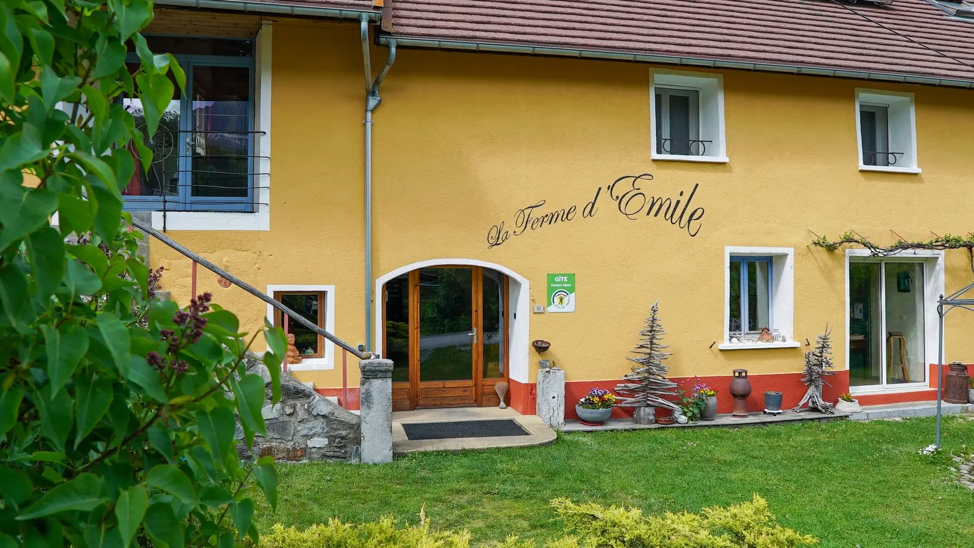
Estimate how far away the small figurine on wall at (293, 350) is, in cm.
844.5
